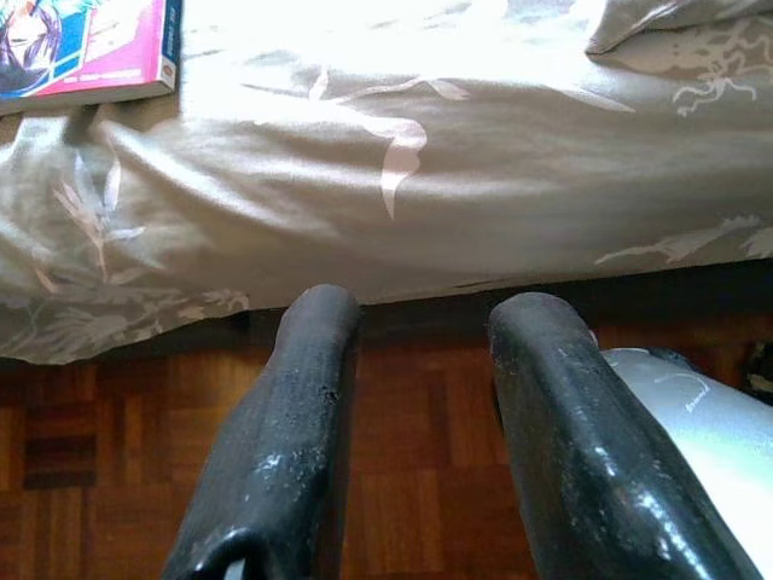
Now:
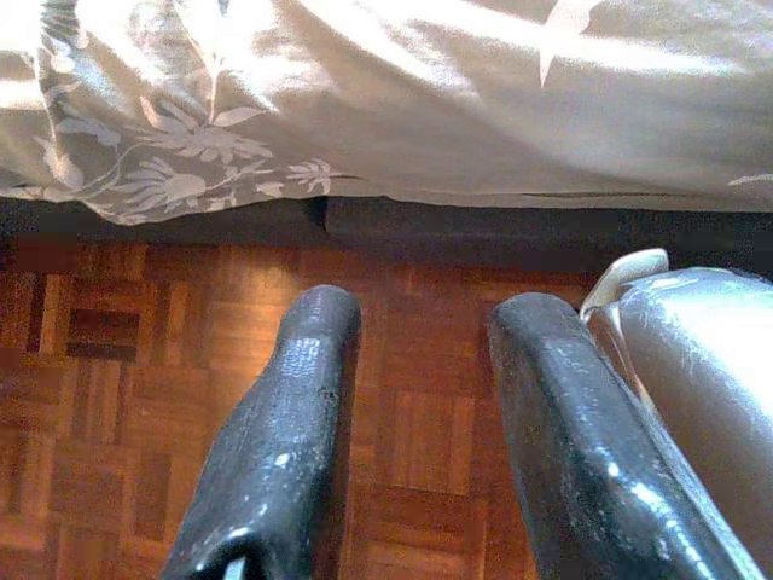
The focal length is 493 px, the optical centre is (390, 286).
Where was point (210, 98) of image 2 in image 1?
[100, 264]
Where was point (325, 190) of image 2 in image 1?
[244, 306]
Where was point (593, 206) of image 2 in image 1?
[490, 289]
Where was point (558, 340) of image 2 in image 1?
on the gripper
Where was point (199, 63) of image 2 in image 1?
[84, 237]
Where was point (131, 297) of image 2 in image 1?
[86, 420]
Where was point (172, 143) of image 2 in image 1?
[79, 297]
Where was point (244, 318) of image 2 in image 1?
[203, 424]
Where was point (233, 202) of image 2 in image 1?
[160, 329]
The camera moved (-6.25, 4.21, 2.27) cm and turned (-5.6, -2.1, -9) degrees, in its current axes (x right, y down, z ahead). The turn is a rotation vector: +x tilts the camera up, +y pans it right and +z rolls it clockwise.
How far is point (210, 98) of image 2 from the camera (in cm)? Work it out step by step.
Match in image 1: (100, 264)
Lens distortion: small
Corrected for the turn = (100, 264) rotated by (5.6, 2.1, 9) degrees = (131, 173)
Parallax in x = 131 - 210 = -79 px
Pixels from centre = 131 - 390 = -259 px
Depth = (focal length * move right - pixels from centre * move ahead) / parallax = (493 * (-6.25) - (-259) * 2.27) / (-79) = (-3081.25 - (-587.93)) / (-79) = -2493.32 / (-79) = 31.6 cm
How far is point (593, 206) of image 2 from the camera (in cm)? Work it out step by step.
Match in image 1: (490, 289)
Lens distortion: small
Corrected for the turn = (490, 289) rotated by (5.6, 2.1, 9) degrees = (511, 258)
Parallax in x = 511 - 593 = -82 px
Pixels from centre = 511 - 390 = 121 px
Depth = (focal length * move right - pixels from centre * move ahead) / parallax = (493 * (-6.25) - 121 * 2.27) / (-82) = (-3081.25 - 274.67) / (-82) = -3355.92 / (-82) = 40.9 cm
